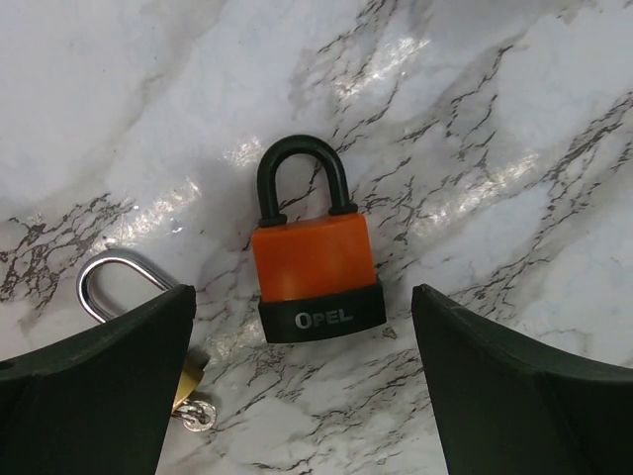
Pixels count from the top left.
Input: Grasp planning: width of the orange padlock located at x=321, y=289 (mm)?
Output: Approximately 40 millimetres
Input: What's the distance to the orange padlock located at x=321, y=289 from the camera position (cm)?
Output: Approximately 13.7 centimetres
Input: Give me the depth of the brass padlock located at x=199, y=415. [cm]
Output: Approximately 17.2 centimetres
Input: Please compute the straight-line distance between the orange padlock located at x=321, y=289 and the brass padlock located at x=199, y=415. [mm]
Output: Approximately 89 millimetres
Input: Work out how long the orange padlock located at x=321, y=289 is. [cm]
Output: Approximately 7.2 centimetres
